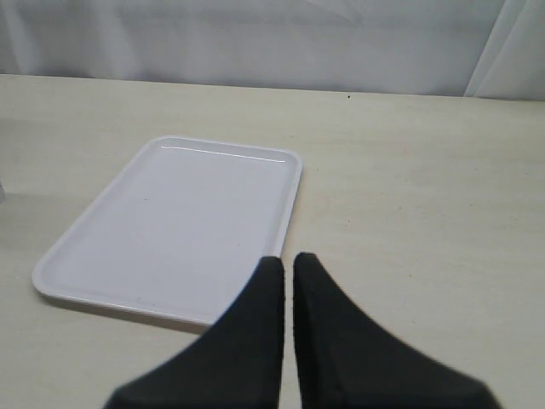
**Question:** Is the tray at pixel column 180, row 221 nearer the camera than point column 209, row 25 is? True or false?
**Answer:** True

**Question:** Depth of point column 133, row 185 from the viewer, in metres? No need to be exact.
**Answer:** Depth: 0.46 m.

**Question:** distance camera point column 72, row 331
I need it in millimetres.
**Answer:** Approximately 315 mm.

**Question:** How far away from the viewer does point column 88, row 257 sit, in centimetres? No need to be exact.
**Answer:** Point column 88, row 257 sits about 37 cm away.

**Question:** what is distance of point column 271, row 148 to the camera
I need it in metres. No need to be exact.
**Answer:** Looks like 0.52 m.

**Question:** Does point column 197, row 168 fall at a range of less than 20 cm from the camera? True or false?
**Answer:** False

